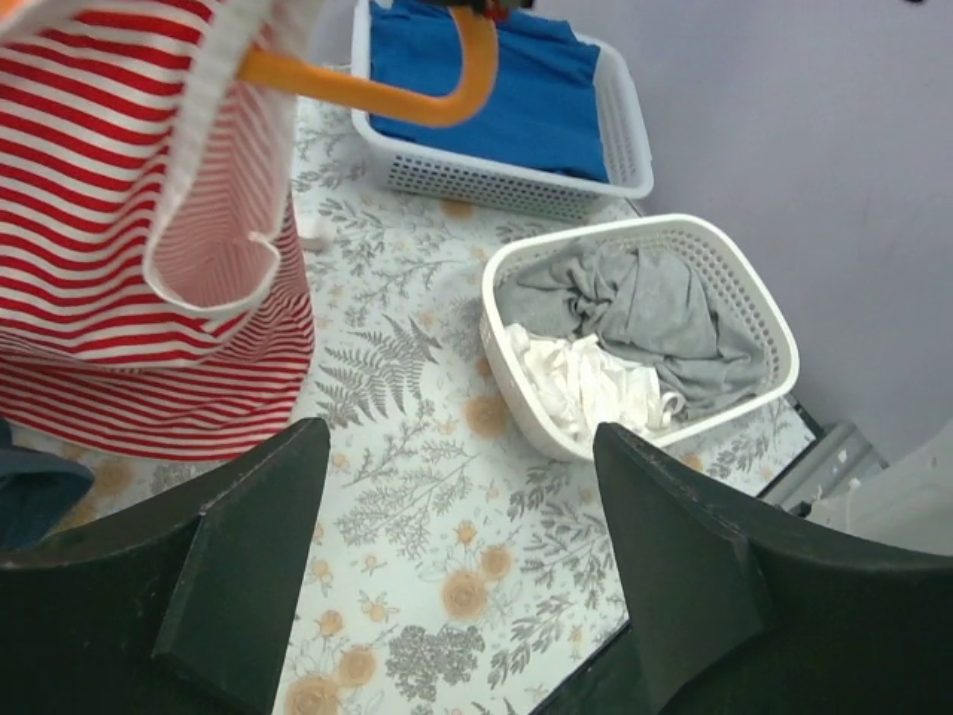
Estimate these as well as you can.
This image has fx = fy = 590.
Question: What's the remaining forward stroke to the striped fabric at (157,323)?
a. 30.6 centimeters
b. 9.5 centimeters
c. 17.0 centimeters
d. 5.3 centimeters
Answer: b

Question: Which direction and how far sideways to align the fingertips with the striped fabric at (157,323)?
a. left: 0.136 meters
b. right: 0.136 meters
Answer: a

